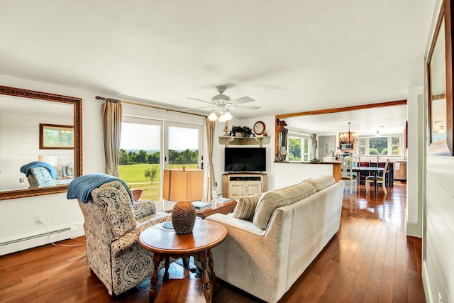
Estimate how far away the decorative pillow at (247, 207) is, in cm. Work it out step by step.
Edge pixels: (261, 193), (250, 221)
Real span ≈ 29.5 cm
Apparent span = √((261 - 250)² + (221 - 193)²) = 30 px
Focal length ≈ 220 px
Distance from the camera = focal length · real span / apparent span = 220 · 29.5 / 30 = 216.3 cm
